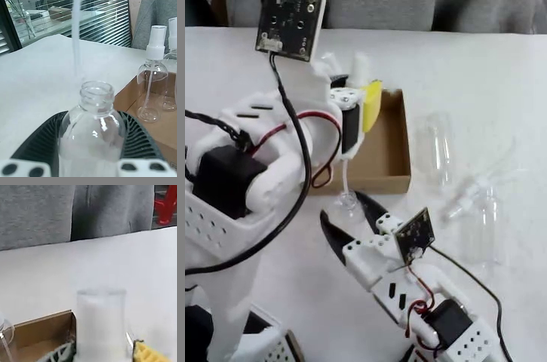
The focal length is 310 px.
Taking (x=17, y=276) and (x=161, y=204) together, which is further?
(x=161, y=204)

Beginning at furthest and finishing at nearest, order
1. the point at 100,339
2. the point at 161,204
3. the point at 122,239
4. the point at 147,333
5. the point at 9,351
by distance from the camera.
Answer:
1. the point at 161,204
2. the point at 122,239
3. the point at 147,333
4. the point at 9,351
5. the point at 100,339

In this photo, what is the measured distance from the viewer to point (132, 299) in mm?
474

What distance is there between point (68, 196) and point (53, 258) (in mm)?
101

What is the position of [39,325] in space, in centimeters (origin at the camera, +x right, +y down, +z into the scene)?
(-6.1, 6.5, 38.4)

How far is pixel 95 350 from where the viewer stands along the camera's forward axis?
109 mm

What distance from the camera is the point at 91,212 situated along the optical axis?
21.93 inches

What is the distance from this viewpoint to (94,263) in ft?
1.681

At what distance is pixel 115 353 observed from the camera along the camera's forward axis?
10.9 cm

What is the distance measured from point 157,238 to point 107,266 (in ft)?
0.420

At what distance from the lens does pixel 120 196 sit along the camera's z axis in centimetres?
54.3

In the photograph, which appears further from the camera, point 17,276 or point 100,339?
point 17,276

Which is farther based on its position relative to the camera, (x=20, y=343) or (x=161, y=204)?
(x=161, y=204)

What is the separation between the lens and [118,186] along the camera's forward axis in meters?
0.530

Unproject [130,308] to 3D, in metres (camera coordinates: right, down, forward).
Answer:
(0.064, 0.053, 0.463)

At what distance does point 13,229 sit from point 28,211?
0.135ft

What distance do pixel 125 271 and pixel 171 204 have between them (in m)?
1.129

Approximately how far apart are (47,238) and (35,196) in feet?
0.282

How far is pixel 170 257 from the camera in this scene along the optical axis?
21.54 inches

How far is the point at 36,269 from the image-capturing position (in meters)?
0.488

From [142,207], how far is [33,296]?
0.277 metres

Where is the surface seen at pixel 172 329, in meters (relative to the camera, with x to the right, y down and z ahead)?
(0.126, 0.084, 0.448)

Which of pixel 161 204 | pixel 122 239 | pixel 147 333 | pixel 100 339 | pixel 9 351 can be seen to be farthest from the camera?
pixel 161 204
